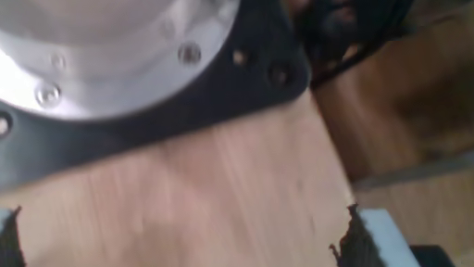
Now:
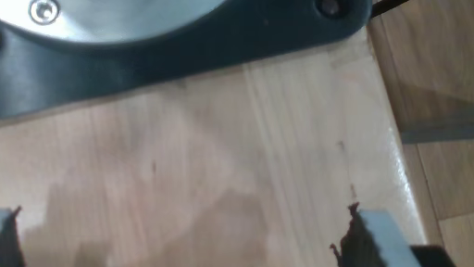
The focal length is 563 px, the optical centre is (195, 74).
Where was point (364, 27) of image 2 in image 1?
[307, 89]
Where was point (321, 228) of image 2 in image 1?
[287, 258]
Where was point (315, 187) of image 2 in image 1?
[278, 224]
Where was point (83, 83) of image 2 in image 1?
[82, 152]
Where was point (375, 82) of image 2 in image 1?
[319, 134]
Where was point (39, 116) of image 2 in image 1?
[45, 182]
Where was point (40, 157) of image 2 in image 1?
[48, 217]
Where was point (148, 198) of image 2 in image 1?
[141, 245]
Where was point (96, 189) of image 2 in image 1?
[97, 241]
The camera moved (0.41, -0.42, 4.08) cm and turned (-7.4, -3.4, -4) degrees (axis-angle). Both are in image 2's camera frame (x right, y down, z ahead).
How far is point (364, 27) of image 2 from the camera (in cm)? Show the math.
Match in image 1: (307, 89)
Lens distortion: small
Corrected for the turn = (307, 89) rotated by (7.4, 3.4, 4) degrees = (344, 25)
Disparity in x = 344 - 364 = -20 px
Pixels from centre = 344 - 195 = 149 px
Depth = (focal length * move right - pixels from centre * move ahead) / disparity = (563 * 0.41 - 149 * 4.08) / (-20) = (230.83 - 607.92) / (-20) = -377.09 / (-20) = 18.9 cm
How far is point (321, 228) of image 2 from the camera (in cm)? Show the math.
Match in image 1: (287, 258)
Lens distortion: small
Corrected for the turn = (287, 258) rotated by (7.4, 3.4, 4) degrees = (308, 189)
Disparity in y = 189 - 228 = -39 px
Pixels from centre = 189 - 74 = 115 px
Depth = (focal length * move down - pixels from centre * move ahead) / disparity = (563 * (-0.42) - 115 * 4.08) / (-39) = (-236.46 - 469.2) / (-39) = -705.66 / (-39) = 18.1 cm
